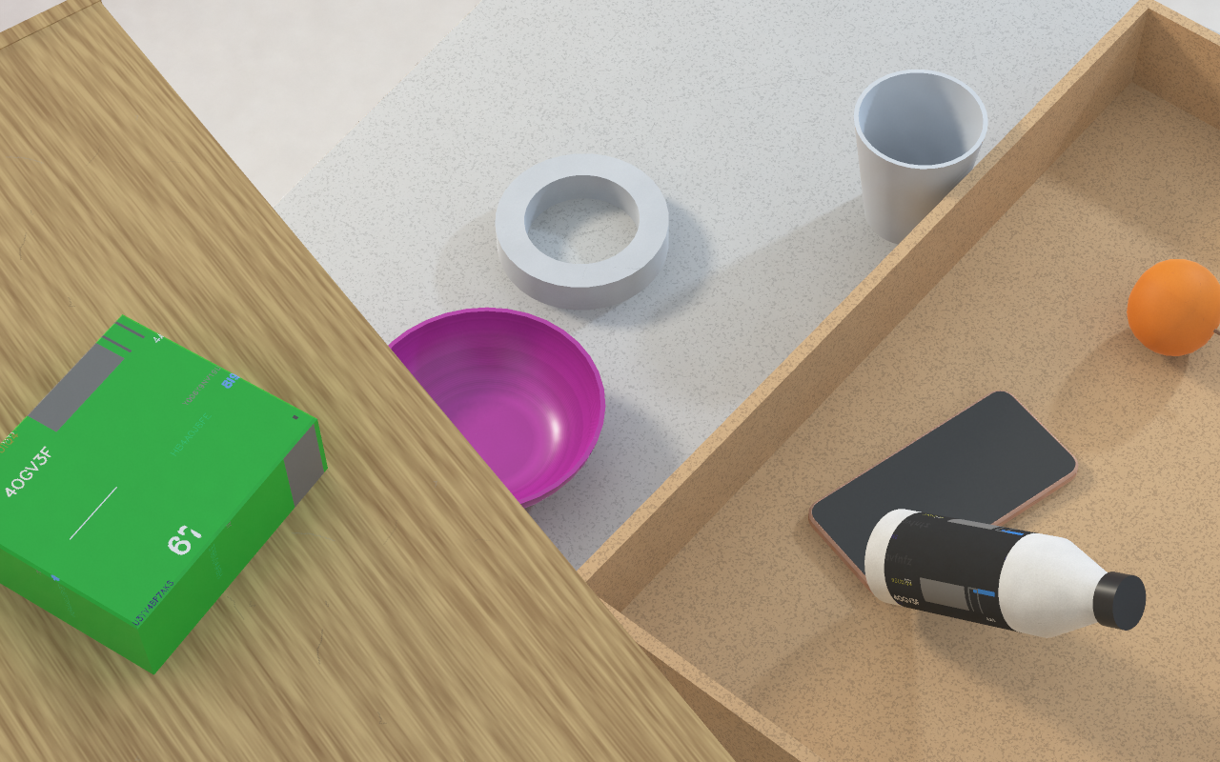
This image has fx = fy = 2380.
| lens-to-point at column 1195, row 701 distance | 1.4 metres |
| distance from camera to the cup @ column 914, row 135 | 1.6 metres |
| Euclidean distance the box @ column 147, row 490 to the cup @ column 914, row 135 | 1.0 metres |
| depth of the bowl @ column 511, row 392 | 1.5 metres |
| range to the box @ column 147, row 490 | 0.7 metres |
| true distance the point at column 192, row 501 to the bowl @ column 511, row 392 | 0.8 metres |
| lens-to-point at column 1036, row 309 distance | 1.5 metres |
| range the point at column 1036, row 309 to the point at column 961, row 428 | 0.1 metres |
